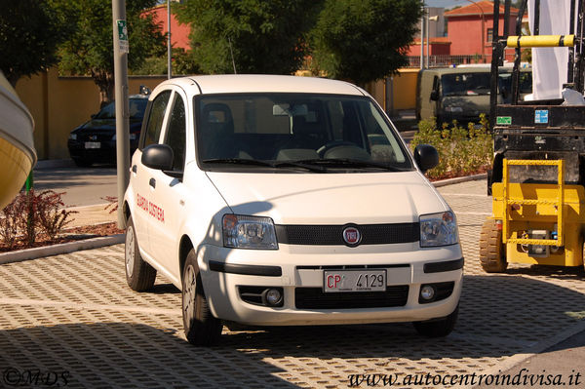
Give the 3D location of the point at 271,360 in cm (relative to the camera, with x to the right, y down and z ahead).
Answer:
(-14, 112, 723)

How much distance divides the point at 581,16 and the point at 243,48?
2761 centimetres

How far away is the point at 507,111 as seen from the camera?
10.5 metres

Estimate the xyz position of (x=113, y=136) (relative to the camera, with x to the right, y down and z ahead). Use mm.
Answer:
(-4342, -1420, 25953)

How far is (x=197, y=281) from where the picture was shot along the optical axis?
737 cm

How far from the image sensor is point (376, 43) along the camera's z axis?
144 feet

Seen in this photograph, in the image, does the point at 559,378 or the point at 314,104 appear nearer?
the point at 559,378

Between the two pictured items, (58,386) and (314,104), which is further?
(314,104)

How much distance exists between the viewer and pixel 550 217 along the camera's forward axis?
1026cm

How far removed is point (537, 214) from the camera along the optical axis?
404 inches

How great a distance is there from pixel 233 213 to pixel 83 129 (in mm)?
19886

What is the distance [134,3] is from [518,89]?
26.2 metres

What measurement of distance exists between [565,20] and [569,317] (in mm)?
4437

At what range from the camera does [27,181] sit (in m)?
12.4

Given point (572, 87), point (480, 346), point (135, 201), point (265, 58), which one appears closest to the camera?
point (480, 346)

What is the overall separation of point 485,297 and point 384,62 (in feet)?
115

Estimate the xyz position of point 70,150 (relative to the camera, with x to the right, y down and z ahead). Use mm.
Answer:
(-5496, -1087, 26500)

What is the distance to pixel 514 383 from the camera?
6.67 m

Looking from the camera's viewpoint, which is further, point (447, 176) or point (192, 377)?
point (447, 176)

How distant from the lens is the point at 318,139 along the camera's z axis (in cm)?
840

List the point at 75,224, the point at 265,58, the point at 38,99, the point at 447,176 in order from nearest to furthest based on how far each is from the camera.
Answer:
1. the point at 75,224
2. the point at 447,176
3. the point at 38,99
4. the point at 265,58

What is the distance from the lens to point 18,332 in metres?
8.05

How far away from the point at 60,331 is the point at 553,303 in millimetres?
4158
